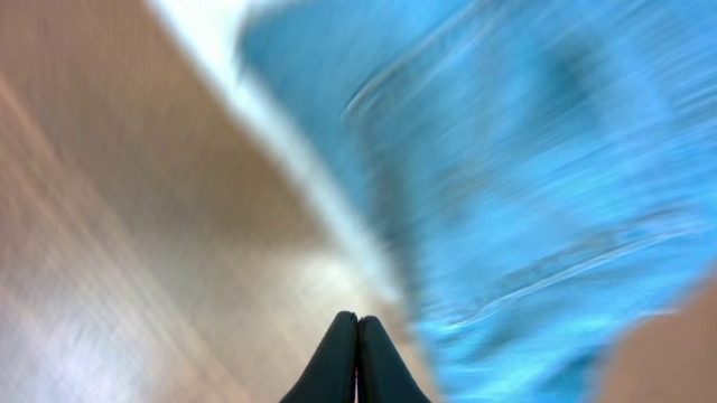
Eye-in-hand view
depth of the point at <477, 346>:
26.2 cm
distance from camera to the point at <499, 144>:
24.5 cm
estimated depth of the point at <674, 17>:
24.4 cm
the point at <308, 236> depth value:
23.6 cm
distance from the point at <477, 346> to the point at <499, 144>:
14.4 cm
